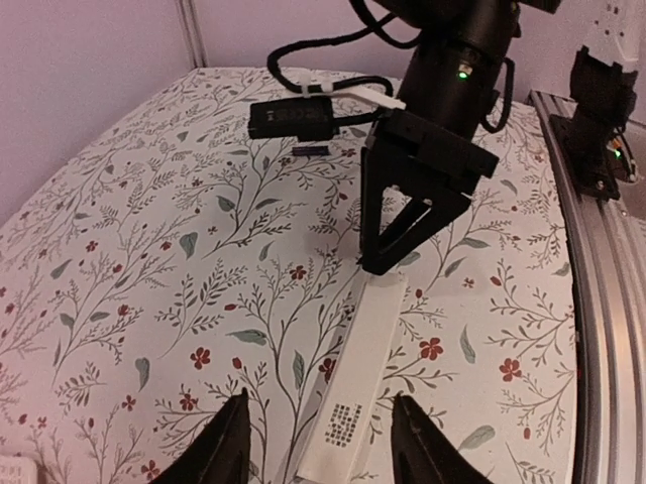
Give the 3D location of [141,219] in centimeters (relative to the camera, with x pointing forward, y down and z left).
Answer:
(34.4, -2.0, 19.6)

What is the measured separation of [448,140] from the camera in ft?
0.531

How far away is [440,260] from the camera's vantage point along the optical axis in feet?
0.927

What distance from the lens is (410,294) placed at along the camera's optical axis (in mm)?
262

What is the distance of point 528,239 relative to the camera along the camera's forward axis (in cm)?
29.1

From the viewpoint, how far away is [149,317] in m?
0.260

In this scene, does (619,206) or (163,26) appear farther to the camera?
(163,26)

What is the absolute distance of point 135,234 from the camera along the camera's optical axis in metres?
0.329

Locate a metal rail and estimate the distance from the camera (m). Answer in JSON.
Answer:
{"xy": [595, 252], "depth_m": 0.272}

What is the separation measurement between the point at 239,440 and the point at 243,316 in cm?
18.2

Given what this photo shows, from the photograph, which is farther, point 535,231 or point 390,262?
point 535,231

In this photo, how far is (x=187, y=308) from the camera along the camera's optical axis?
10.44 inches

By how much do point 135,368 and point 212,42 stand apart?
2.387ft

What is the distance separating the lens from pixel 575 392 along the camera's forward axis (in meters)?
0.188

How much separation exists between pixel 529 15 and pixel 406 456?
66.7 cm

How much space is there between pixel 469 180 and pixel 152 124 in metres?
0.509

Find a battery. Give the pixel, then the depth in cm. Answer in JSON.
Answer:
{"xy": [309, 150], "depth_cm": 39.6}

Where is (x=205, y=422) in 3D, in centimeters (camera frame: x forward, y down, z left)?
(20.1, 12.5, 7.7)

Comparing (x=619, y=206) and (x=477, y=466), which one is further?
(x=619, y=206)
